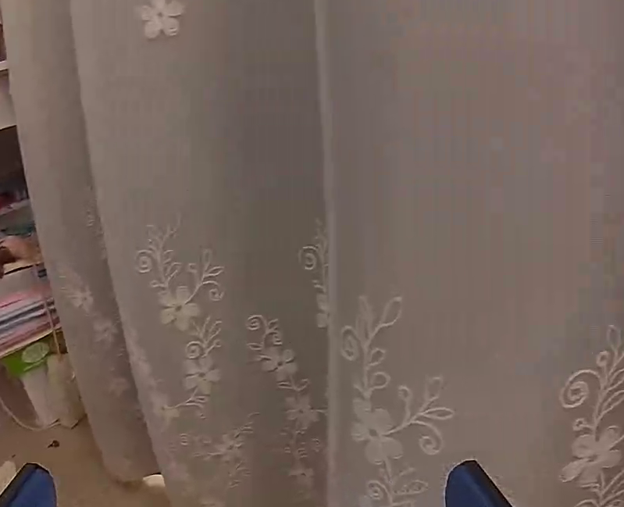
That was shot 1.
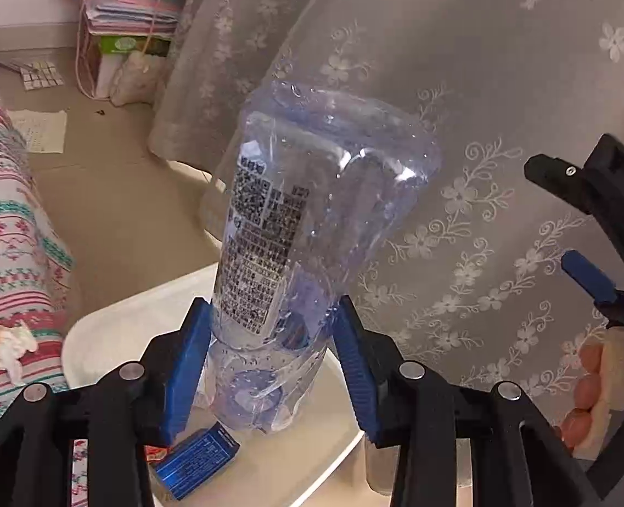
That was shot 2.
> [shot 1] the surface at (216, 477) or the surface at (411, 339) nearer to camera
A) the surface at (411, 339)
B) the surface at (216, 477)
A
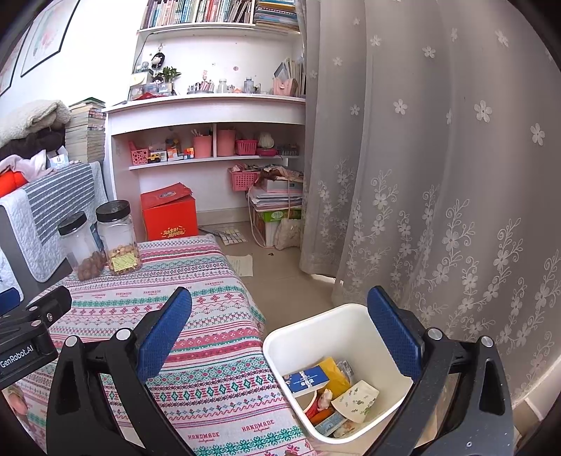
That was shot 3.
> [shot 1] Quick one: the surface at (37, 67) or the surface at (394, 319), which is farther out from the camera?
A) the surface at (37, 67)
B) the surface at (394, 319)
A
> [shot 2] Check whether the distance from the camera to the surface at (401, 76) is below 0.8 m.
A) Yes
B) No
A
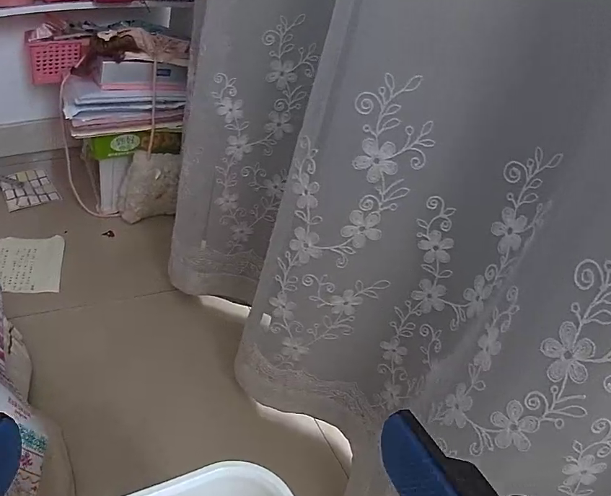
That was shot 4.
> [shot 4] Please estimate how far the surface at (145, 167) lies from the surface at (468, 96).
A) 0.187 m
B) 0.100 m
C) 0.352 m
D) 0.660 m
D
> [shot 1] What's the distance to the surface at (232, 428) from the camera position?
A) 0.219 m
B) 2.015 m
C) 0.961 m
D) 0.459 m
D
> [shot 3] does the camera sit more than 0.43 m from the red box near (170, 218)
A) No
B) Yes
B
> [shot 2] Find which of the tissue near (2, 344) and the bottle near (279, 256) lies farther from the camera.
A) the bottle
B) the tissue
B
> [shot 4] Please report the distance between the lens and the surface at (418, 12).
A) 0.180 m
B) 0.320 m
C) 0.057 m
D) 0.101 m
B
